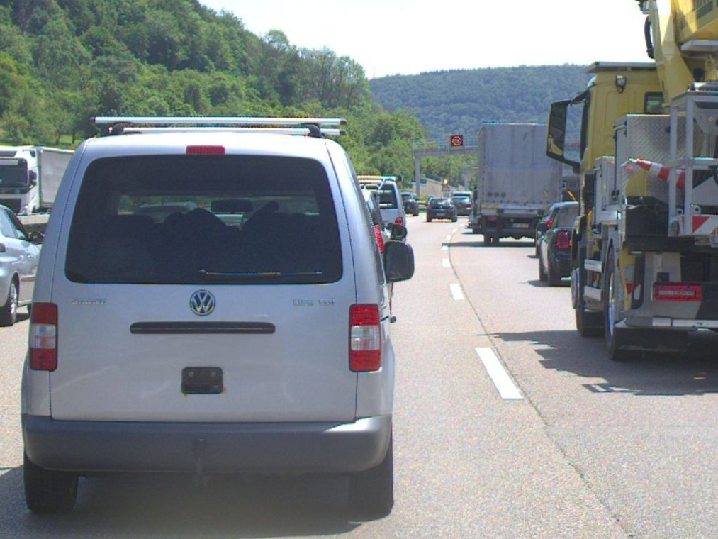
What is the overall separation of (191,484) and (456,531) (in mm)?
1287

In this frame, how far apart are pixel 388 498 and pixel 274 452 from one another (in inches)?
28.9

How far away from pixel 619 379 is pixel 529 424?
4084 millimetres

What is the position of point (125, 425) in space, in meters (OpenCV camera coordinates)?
(-1.01, 0.67, 10.57)

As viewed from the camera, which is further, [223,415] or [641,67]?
[641,67]

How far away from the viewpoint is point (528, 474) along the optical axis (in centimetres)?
1337

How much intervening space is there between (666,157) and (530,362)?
2.30 m

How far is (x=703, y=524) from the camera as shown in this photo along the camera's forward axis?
1136cm

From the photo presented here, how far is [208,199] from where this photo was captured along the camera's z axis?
1060 centimetres

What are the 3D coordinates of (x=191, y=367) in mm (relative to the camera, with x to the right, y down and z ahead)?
(-738, 427, 10679)

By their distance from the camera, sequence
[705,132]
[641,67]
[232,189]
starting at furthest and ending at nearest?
[641,67] → [705,132] → [232,189]

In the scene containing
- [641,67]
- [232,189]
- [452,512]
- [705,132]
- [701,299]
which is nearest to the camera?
[452,512]

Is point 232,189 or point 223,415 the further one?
point 232,189

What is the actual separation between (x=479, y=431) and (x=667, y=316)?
556 cm

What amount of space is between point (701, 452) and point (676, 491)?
2213mm

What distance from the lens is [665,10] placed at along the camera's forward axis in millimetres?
25944

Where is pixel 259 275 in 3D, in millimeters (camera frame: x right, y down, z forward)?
(-435, 26, 10637)

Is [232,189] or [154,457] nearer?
[154,457]

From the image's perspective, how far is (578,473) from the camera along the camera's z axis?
526 inches

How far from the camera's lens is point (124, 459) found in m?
10.5

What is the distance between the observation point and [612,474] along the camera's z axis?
13372mm

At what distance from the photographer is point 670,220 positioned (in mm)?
20782

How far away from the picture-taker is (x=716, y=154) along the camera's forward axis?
1891cm
